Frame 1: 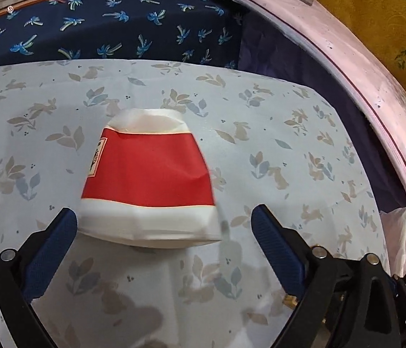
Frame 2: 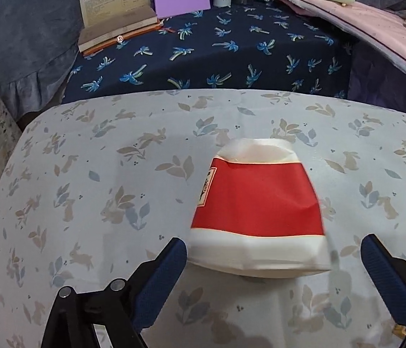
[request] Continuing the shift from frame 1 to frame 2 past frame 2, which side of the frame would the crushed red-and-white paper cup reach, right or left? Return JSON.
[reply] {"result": "right"}
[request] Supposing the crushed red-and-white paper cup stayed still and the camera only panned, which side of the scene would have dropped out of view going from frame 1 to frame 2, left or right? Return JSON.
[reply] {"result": "right"}
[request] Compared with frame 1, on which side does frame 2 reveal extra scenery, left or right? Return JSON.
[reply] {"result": "left"}
